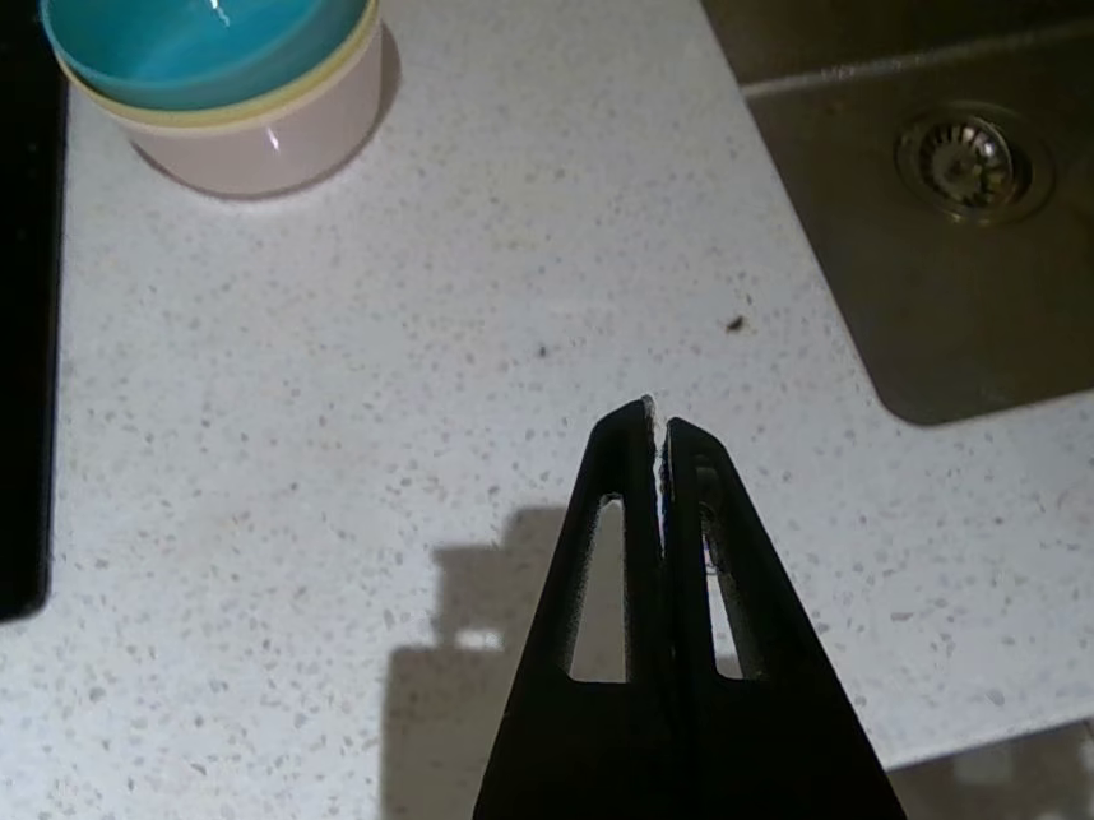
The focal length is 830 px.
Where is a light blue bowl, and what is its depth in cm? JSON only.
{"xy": [172, 55], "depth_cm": 35.4}
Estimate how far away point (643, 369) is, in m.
0.309
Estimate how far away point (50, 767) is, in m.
0.261
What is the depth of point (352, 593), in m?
0.281
